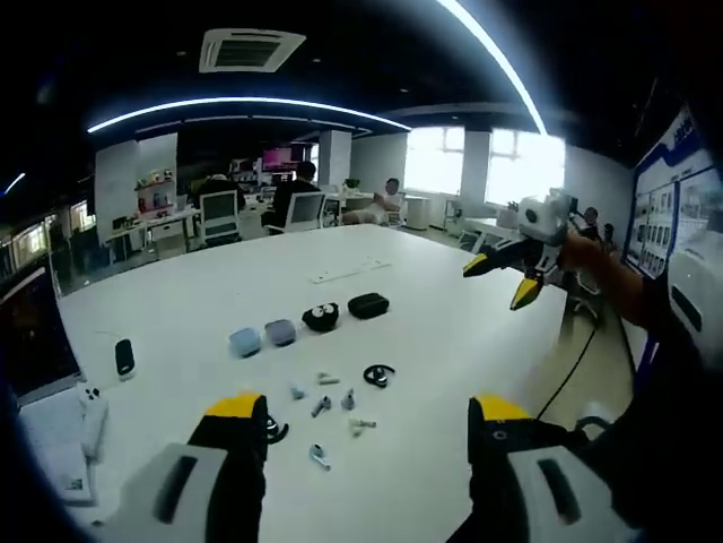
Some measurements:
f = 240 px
nearest pick (the white table @ <453, 339>, the thin white strip @ <351, 270>) - the white table
depth gap the black oval case @ <367, 304> vs the light blue case @ <243, 339> - 13.6 centimetres
distance from the black oval case @ <367, 304> to point <393, 151> - 608.5 centimetres
point <340, 425> camera distance - 26.0 centimetres
more distant of the lavender case @ <279, 332> / point <376, 207> - point <376, 207>
depth of point <312, 293> - 57.7 centimetres
